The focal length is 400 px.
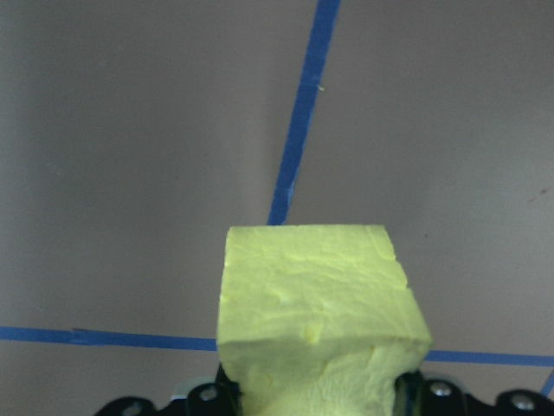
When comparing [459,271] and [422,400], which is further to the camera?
[459,271]

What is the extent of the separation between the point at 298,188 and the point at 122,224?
94 millimetres

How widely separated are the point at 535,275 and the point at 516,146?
3.75 inches

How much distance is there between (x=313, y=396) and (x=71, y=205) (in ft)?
0.502

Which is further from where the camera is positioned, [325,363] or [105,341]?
[105,341]

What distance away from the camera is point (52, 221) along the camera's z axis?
203mm

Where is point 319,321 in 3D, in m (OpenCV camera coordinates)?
(0.011, 0.033, 0.115)

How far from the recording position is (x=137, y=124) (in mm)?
188

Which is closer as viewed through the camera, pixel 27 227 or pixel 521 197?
pixel 27 227

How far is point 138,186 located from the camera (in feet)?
0.659

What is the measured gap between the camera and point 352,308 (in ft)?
0.389

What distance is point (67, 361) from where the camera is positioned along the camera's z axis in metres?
0.242

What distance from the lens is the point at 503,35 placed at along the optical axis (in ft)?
0.630

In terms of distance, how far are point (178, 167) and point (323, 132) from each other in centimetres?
7.4

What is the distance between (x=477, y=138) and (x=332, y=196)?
0.271 ft

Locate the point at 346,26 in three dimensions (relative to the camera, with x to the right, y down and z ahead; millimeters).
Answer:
(29, -81, 181)

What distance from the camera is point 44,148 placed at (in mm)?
187

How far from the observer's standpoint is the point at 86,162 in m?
0.193

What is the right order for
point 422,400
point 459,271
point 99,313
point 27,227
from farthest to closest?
point 459,271
point 99,313
point 27,227
point 422,400

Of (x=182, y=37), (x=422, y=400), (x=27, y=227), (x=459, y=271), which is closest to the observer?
(x=422, y=400)

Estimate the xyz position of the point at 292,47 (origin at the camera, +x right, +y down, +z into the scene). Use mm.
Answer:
(5, -72, 182)

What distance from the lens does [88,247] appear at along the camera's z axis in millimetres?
212

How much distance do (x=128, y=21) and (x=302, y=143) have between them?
9.5 cm
